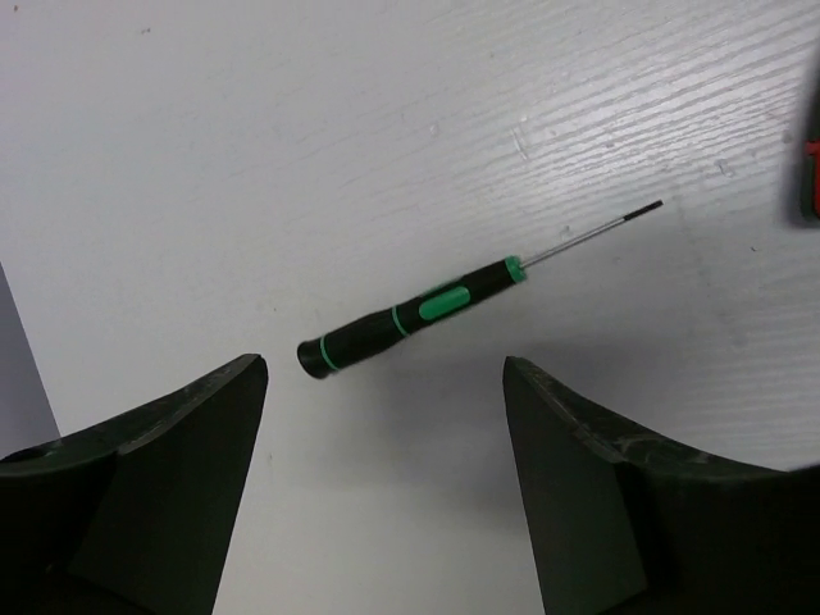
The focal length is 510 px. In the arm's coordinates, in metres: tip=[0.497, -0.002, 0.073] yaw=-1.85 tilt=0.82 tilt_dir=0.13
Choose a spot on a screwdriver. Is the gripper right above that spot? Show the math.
Screwdriver: pixel (368, 336)
Spot straight below the gripper: (443, 334)
Error right in the picture ≈ -0.027 m
Error up in the picture ≈ 0.000 m
Picture right, in the arm's axes = (cos(yaw), sin(yaw)) = (cos(-1.85), sin(-1.85)) = (-0.276, -0.961)
Picture up, in the arm's axes = (-sin(yaw), cos(yaw)) = (0.961, -0.276)
Move = error right · picture right + error up · picture up = -0.027 · (-0.276, -0.961) + 0.000 · (0.961, -0.276) = (0.007, 0.026) m
Goal = tip + move = (0.497, -0.002) + (0.007, 0.026) = (0.504, 0.024) m
Distance to move = √(0.007² + 0.026²) = 0.027 m
Lined up (within 0.02 m)? 0.027 ≥ 0.02, so no
